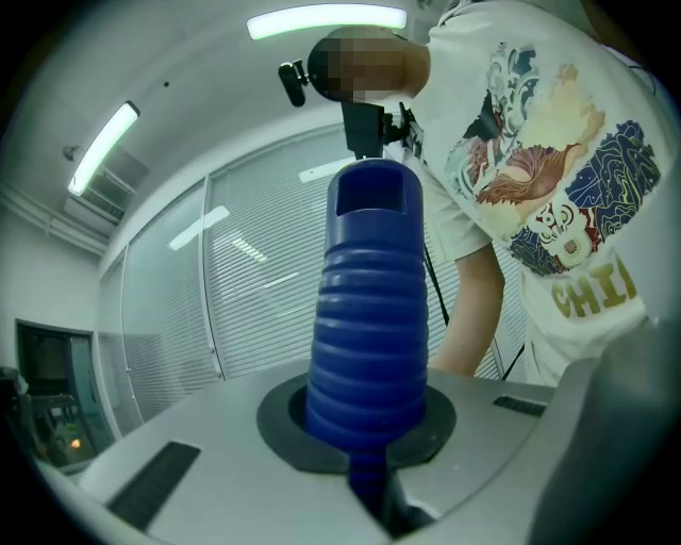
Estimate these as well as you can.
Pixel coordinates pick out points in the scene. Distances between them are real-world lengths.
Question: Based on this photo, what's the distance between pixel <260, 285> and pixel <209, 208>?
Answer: 739 mm.

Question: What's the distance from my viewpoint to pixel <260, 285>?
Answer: 711 mm.

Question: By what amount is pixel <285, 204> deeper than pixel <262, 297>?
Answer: 109 mm.

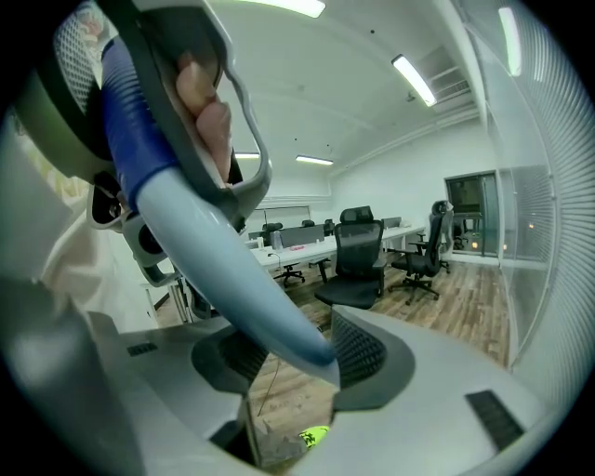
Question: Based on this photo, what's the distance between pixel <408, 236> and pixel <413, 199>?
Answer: 979 mm.

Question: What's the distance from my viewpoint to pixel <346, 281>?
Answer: 1472 mm.

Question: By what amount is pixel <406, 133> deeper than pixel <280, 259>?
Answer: 1156 mm.

